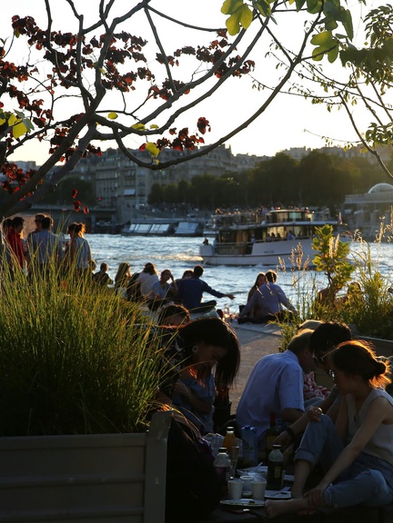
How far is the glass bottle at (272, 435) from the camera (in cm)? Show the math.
Opposite edges: (275, 415), (266, 452)
Real size: about 19.0 cm
Apparent size = sqrt((275 - 266)^2 + (452 - 415)^2) = 38 px
Focal length: about 970 px
Depth = focal length * real size / apparent size = 970 * 19.0 / 38 = 485.0 cm
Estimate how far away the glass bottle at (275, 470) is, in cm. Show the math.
Opposite edges: (276, 444), (274, 490)
Real size: about 19.2 cm
Apparent size = sqrt((276 - 274)^2 + (490 - 444)^2) = 46 px
Depth = focal length * real size / apparent size = 970 * 19.2 / 46 = 404.9 cm
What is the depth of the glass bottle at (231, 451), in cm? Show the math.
Opposite edges: (228, 426), (232, 476)
Real size: about 22.9 cm
Apparent size = sqrt((232 - 228)^2 + (476 - 426)^2) = 50 px
Depth = focal length * real size / apparent size = 970 * 22.9 / 50 = 444.3 cm
